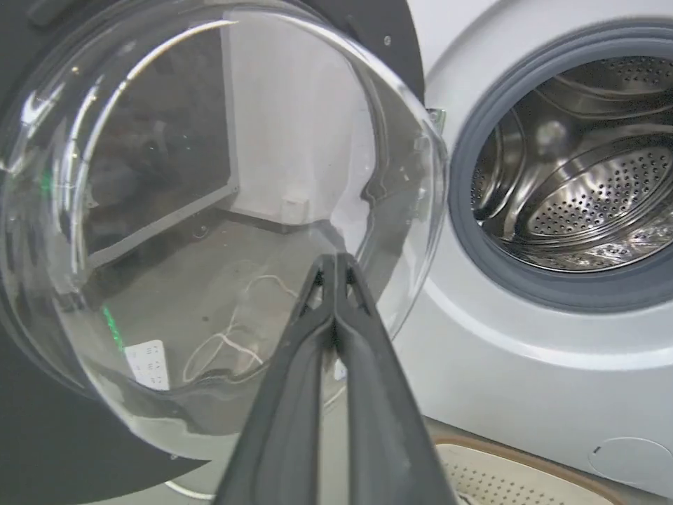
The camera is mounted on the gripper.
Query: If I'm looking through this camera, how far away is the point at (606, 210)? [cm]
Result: 64.5 centimeters
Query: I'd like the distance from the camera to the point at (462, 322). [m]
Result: 0.499 meters
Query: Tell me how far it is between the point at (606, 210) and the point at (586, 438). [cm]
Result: 41.8 centimeters
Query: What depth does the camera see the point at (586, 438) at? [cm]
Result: 50.7 centimeters
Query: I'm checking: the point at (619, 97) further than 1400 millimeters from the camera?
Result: No
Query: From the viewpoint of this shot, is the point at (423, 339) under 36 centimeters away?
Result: No
